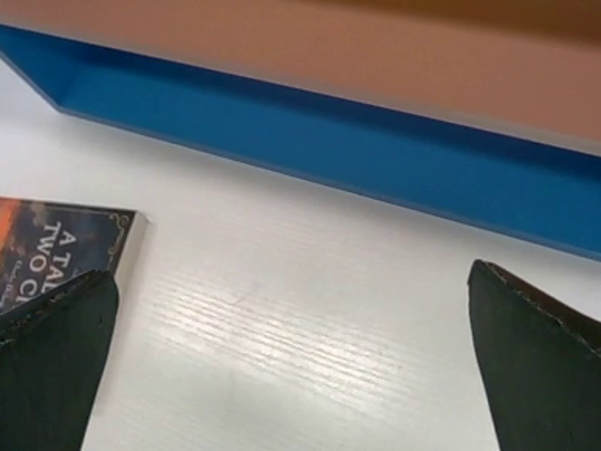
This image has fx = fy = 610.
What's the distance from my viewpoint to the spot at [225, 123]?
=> The image puts the spot at [225, 123] at a depth of 19.4 inches.
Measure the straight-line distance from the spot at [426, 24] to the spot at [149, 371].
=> The estimated distance from the spot at [149, 371] to the spot at [426, 24] is 11.7 inches.
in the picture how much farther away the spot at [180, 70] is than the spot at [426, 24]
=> The extra depth of the spot at [180, 70] over the spot at [426, 24] is 7.9 inches.
